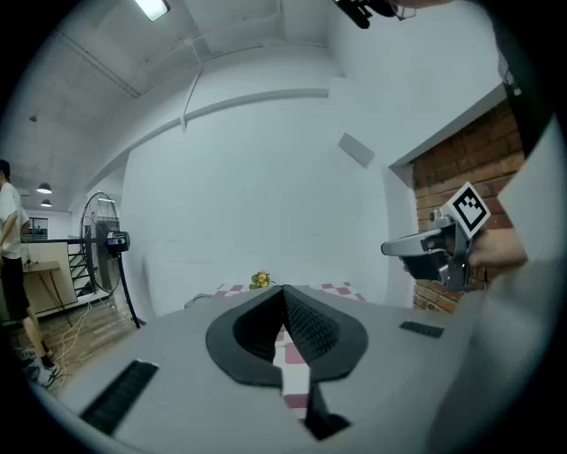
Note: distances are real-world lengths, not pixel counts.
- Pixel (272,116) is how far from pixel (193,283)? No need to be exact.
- 1.30 m
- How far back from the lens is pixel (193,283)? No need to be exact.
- 0.79 m
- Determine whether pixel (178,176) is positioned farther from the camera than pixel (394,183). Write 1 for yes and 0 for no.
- 1
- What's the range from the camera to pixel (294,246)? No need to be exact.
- 0.76 m
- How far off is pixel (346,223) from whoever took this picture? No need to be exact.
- 0.75 m
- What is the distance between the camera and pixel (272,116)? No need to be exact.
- 0.78 m
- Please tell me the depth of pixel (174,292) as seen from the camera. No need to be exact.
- 0.80 m
